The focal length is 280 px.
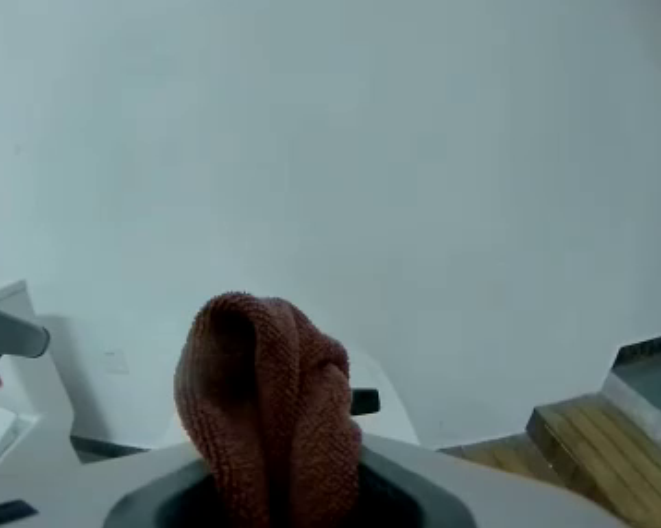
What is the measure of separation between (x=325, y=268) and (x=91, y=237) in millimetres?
578

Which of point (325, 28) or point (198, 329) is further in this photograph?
point (325, 28)

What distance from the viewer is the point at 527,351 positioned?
2.285ft

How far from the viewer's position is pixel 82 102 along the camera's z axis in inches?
17.84

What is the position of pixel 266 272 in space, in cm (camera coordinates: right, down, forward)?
(-13.9, 1.8, 59.5)

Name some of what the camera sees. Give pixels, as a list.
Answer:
- steps [650,484]

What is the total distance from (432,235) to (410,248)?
0.057m

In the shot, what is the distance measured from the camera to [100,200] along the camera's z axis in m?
0.520

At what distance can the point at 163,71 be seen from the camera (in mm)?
466

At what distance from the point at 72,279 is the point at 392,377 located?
0.882 meters

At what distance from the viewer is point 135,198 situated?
530 millimetres

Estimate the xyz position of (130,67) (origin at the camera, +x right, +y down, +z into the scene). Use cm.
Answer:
(-42.2, -44.3, 45.1)

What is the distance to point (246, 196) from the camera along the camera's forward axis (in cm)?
55.4

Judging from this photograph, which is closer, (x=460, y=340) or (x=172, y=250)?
(x=172, y=250)

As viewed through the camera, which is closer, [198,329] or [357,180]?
[198,329]

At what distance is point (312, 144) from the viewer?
1.770 feet

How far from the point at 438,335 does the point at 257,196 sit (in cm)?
53.2

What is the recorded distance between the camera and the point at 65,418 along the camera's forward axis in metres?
0.502
